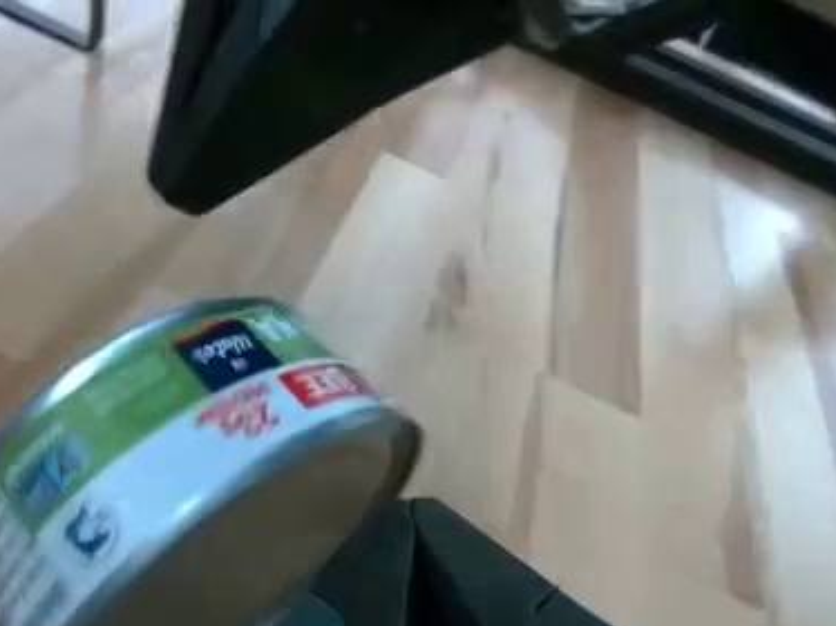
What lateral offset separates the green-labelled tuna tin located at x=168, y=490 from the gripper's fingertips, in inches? Left: 1.3 inches.
